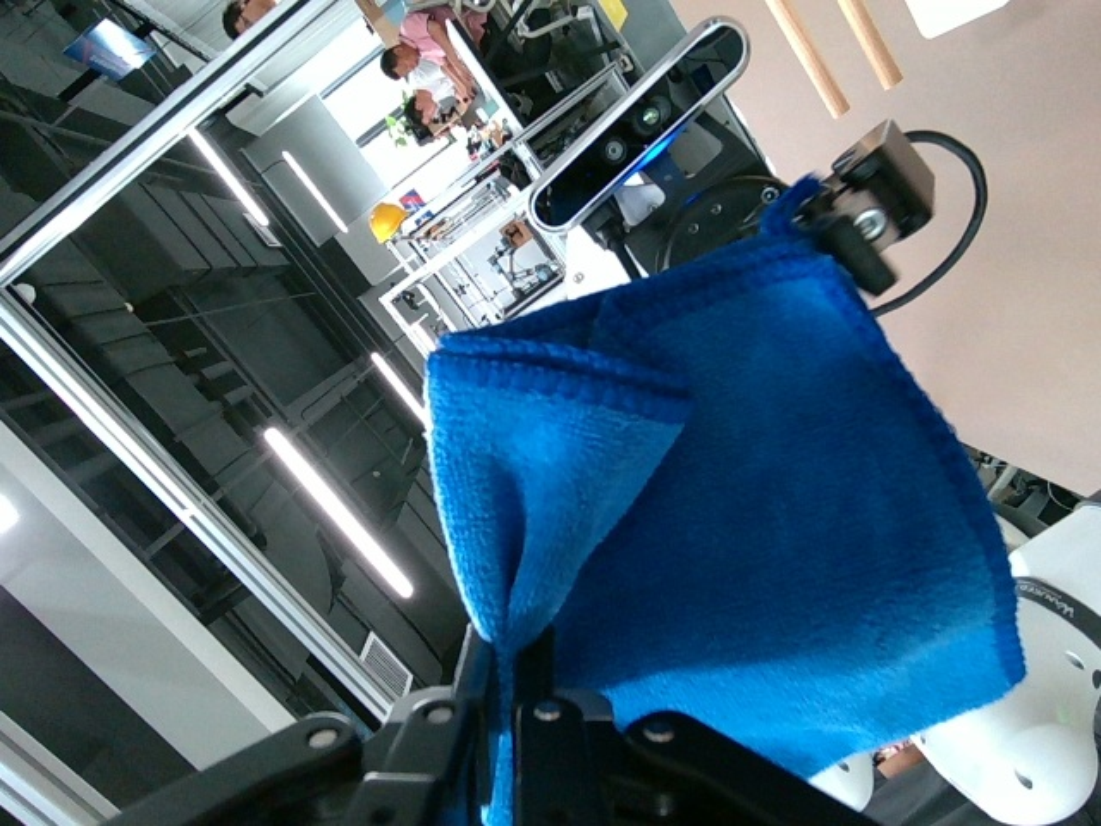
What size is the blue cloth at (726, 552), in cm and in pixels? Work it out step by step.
Physical size ≈ 12.7 cm
Edges: (612, 290), (820, 768)
Apparent size = √((820 − 612)² + (768 − 290)²) = 521 px
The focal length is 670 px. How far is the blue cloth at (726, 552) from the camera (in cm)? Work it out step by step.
Distance = focal length × physical size / apparent size = 670 × 12.7 / 521 = 16.3 cm
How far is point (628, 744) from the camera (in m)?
0.11
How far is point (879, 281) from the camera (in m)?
0.19
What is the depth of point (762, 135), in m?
1.00
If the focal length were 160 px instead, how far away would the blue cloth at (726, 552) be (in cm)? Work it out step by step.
Distance = focal length × physical size / apparent size = 160 × 12.7 / 521 = 3.9 cm
